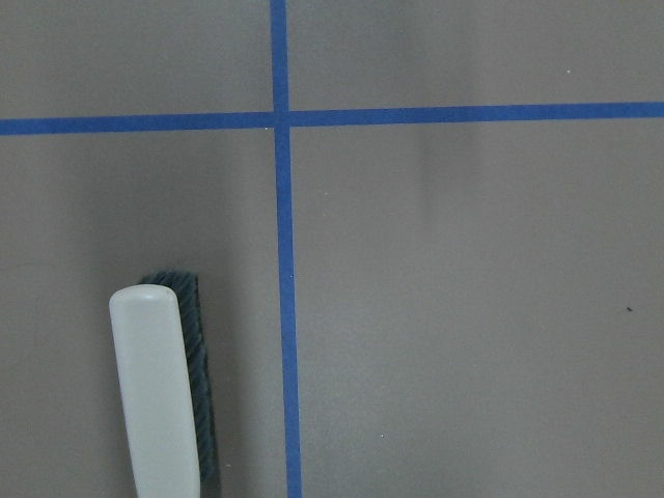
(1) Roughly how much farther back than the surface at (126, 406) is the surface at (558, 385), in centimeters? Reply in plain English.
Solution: About 5.5 cm further away.
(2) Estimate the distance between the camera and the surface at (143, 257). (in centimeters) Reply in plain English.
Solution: That's 32.0 cm.
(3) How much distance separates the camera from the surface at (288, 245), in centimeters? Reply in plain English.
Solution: The surface at (288, 245) sits about 32.0 cm away.
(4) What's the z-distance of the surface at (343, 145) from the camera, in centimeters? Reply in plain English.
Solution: I'd estimate 31.5 cm.
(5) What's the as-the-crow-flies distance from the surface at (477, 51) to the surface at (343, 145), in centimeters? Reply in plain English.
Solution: About 10.6 cm.
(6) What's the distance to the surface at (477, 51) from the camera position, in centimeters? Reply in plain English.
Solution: Roughly 31.1 cm from the viewpoint.
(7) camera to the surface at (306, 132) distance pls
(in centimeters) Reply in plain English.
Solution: It's 31.4 cm away.
